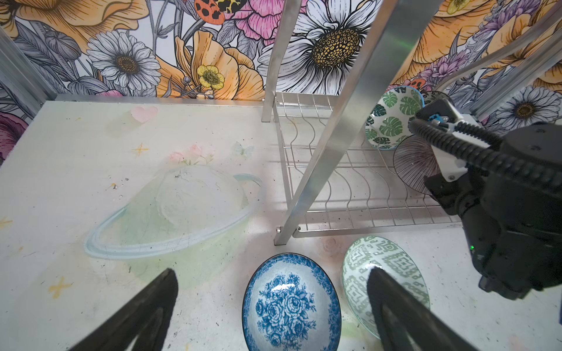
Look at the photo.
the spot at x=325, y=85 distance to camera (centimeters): 52
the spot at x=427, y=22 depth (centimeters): 8
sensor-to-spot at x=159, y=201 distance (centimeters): 33
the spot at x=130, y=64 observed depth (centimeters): 42
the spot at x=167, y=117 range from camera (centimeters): 43
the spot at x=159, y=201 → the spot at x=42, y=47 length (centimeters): 37
